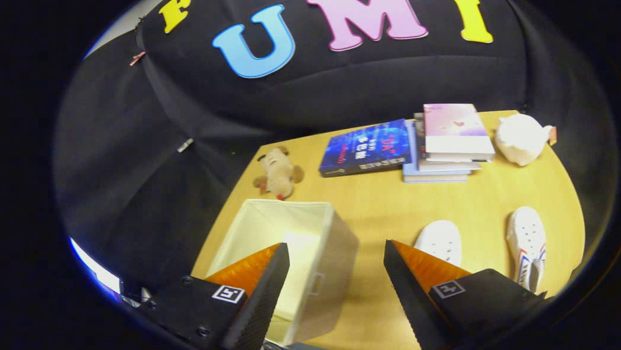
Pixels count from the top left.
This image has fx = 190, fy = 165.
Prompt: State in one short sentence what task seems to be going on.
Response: The gripper seems to be tidying up the items on a table, perhaps by putting some of them into the bin.

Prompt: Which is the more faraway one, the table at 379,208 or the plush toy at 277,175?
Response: the plush toy

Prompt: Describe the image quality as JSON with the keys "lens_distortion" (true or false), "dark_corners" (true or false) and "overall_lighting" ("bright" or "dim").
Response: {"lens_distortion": true, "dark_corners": true, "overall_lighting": "bright"}

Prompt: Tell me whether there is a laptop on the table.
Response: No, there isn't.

